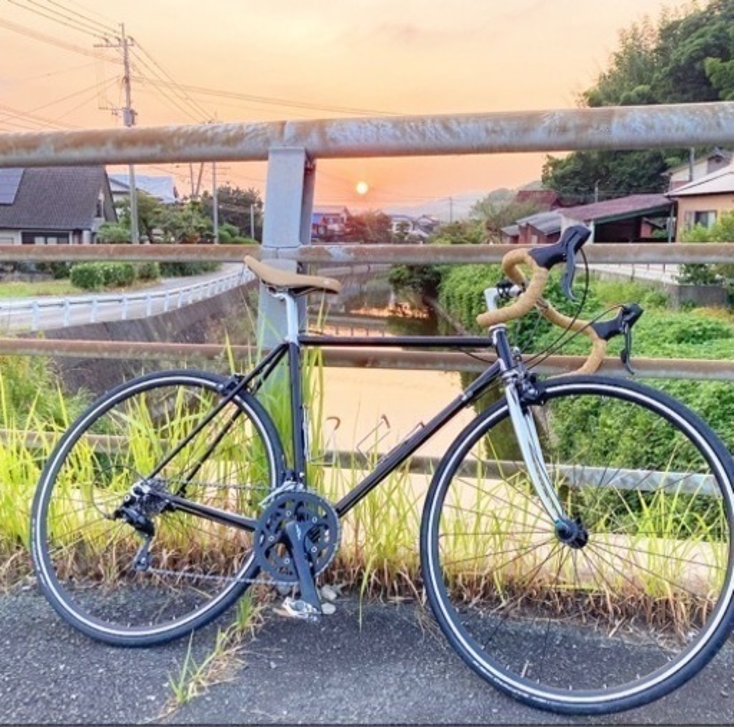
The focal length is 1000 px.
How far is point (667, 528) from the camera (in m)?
2.322
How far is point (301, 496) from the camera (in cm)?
218.8
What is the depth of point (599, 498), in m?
2.378
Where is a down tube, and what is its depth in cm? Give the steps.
Position in the image: (417, 440)
Edge pixels: (337, 511), (499, 366)
Apparent span = √((499 − 337)² + (511 − 366)²) = 217 px
Real span ≈ 47.7 cm
Distance from the camera = focal length × real span ÷ apparent span = 1000 × 47.7 ÷ 217 = 219.8 cm
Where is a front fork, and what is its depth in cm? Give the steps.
Position in the image: (526, 426)
Edge pixels: (496, 326), (556, 529)
Apparent span = √((556 − 496)² + (529 − 326)²) = 212 px
Real span ≈ 44.5 cm
Distance from the camera = focal length × real span ÷ apparent span = 1000 × 44.5 ÷ 212 = 209.9 cm
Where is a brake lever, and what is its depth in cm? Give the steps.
Position in the image: (572, 261)
Edge pixels: (566, 297), (578, 228)
Apparent span = √((578 − 566)² + (297 − 228)²) = 70 px
Real span ≈ 14.2 cm
Distance from the camera = focal length × real span ÷ apparent span = 1000 × 14.2 ÷ 70 = 202.9 cm
